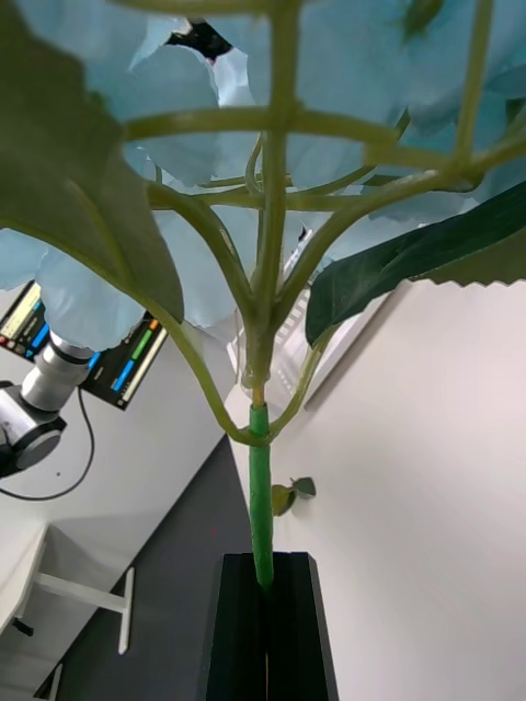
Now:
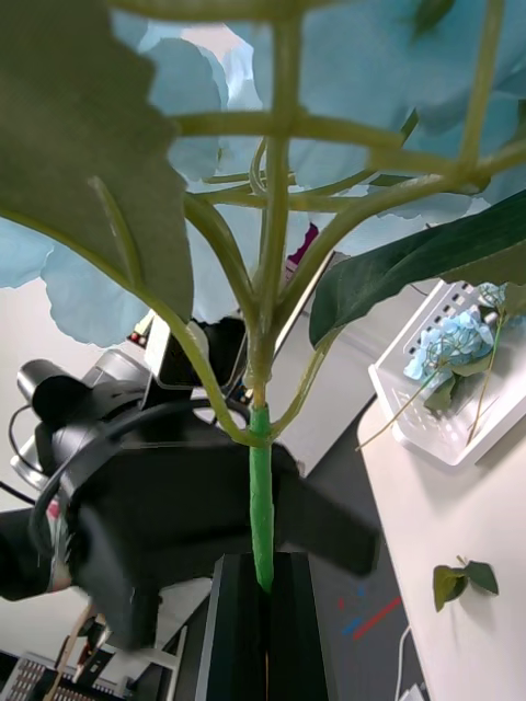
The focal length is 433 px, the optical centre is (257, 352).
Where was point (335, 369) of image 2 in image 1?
[213, 376]
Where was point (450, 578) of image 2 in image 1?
[284, 494]
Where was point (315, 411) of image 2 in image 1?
[194, 417]
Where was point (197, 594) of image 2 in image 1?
[75, 624]
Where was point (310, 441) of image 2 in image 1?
[191, 448]
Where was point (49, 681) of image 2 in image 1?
out of view
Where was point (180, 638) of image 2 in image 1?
[54, 679]
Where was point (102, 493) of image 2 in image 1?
out of view
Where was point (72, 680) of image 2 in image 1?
out of view
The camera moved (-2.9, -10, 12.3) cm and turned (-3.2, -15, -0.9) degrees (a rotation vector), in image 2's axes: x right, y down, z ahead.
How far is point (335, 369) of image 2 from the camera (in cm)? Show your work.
In image 1: (213, 376)
Lens distortion: small
Corrected for the turn = (213, 376) rotated by (3.2, 15, 0.9) degrees = (327, 352)
Disparity in y = 352 - 369 = -17 px
Pixels from centre = 352 - 352 = 0 px
Depth = (focal length × move down - pixels from centre × move ahead) / disparity = (433 × (-10) - 0 × 12.3) / (-17) = (-4330 - 0) / (-17) = -4330 / (-17) = 254.7 cm
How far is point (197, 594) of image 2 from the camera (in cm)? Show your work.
In image 1: (75, 624)
Lens distortion: too large to triangulate
Depth by eye ≈ 345.1 cm
